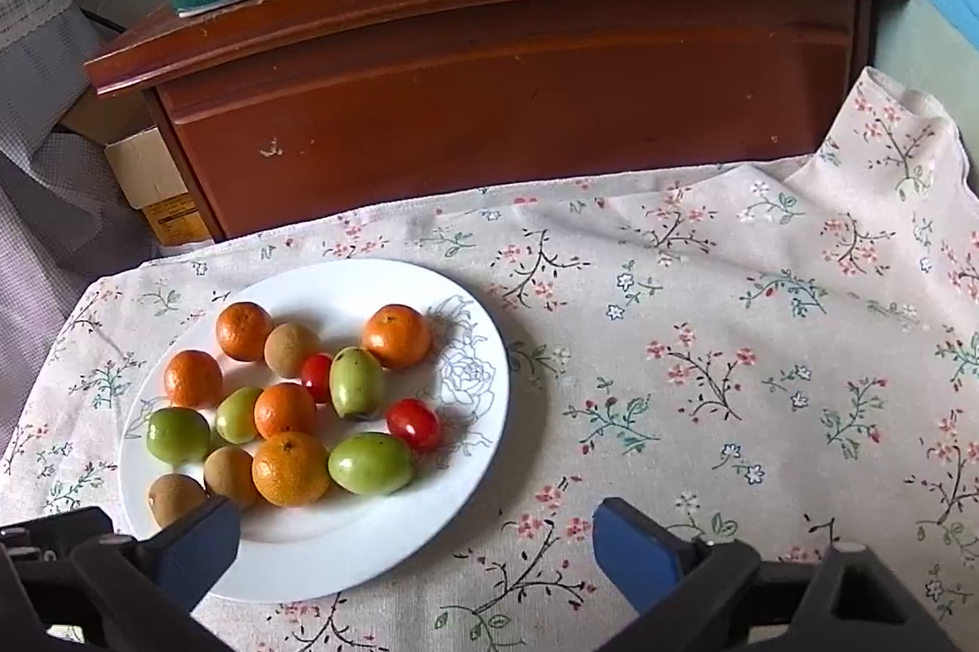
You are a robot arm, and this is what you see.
the green fruit @ (371, 462) how wide
Measure in centimetres. Roughly is fine.
Answer:
4 centimetres.
At what distance from the camera does the floral cloth @ (787, 358) appear? Measure in centimetres. Roughly is fine.
Answer:
26 centimetres.
How far away does the white plate @ (333, 545) sit from the point where this was shot? Measure in centimetres. Roughly is fine.
Answer:
25 centimetres.
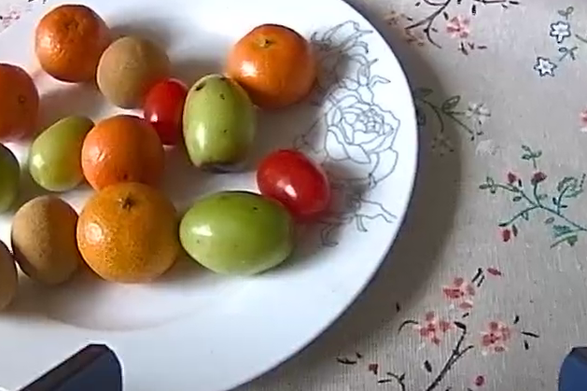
At what distance from the camera does the white plate @ (189, 335) appear? Measure in centimetres. Roughly is fine.
Answer:
22 centimetres.
How far away does the cherry tomato @ (288, 179) sit from the point where this was shot? Measure in centimetres. Roughly is fine.
Answer:
23 centimetres.
